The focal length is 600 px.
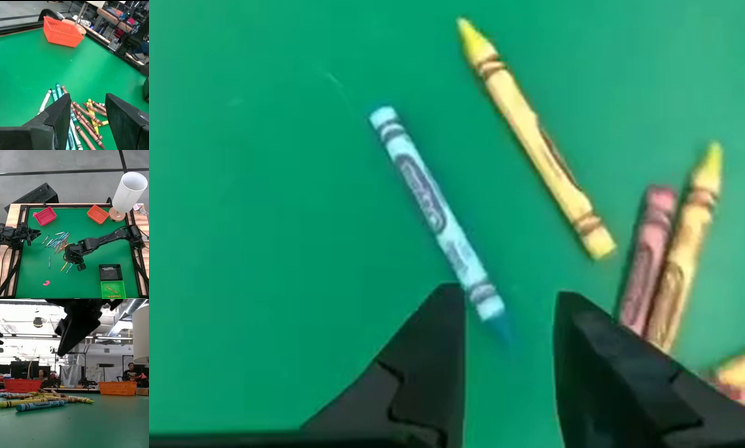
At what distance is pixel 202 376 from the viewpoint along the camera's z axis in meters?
0.205

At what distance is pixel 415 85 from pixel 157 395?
138mm

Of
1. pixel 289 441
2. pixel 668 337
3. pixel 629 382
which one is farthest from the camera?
pixel 668 337

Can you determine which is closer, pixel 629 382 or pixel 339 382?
pixel 629 382

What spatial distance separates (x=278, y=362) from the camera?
0.666ft

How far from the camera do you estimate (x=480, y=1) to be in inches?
8.38

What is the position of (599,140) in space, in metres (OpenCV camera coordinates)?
(0.052, -0.028, 0.204)

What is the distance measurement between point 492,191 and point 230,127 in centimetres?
9.5

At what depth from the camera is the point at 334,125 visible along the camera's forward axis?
21.1 cm

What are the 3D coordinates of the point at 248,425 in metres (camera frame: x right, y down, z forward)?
(-0.066, 0.067, 0.202)

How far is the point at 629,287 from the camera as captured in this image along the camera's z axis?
196 mm

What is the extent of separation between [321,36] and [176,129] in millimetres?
62

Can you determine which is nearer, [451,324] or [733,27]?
[451,324]

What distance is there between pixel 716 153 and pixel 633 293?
2.13 inches

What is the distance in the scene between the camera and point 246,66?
21.6cm

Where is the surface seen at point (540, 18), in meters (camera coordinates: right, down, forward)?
(0.033, -0.072, 0.211)

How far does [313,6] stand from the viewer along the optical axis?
0.217 m

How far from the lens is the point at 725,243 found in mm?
197

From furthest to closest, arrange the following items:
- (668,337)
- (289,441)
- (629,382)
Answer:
(668,337)
(629,382)
(289,441)

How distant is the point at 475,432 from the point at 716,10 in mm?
164

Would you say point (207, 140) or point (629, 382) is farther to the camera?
point (207, 140)

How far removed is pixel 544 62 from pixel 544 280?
75 millimetres

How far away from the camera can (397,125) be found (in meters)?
0.206
